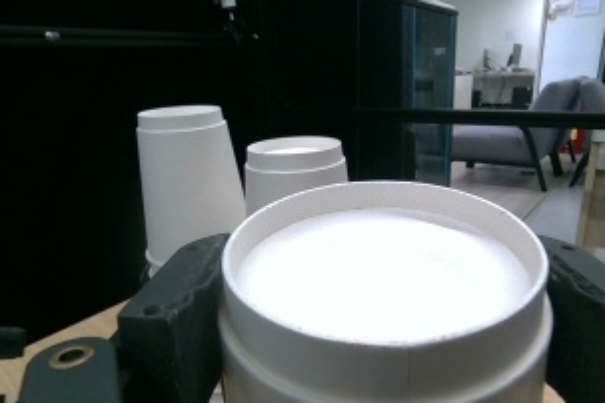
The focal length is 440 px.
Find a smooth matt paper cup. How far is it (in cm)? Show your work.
Position in the image: (386, 318)
Edge pixels: (220, 330), (550, 330)
Span in pixels = 550 - 220 = 330 px
True span ~ 6.0 cm
Depth = focal length * true span / span in pixels = 440 * 6.0 / 330 = 8.0 cm
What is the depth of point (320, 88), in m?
1.448
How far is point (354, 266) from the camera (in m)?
0.094
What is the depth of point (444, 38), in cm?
175.4
